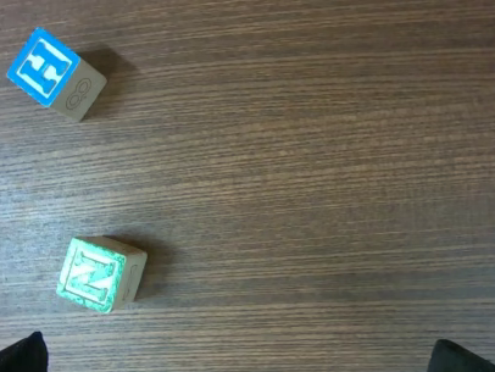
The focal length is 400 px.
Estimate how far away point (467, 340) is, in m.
0.20
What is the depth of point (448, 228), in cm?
19.7
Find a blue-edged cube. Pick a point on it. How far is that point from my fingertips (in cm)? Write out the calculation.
Where the fingertips would meet: at (236, 358), depth ≈ 9.5 cm
Blue-edged cube: at (61, 81), depth ≈ 19.1 cm
Forward = object depth - fingertip depth = 19.1 - 9.5 = 9.6 cm
Right of the fingertips ≈ -8.5 cm
Down from the fingertips ≈ -9.9 cm
Total distance = √(forward² + right² + down²) = √(9.6² + (-8.5)² + (-9.9)²) = 16.2 cm
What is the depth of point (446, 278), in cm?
19.7
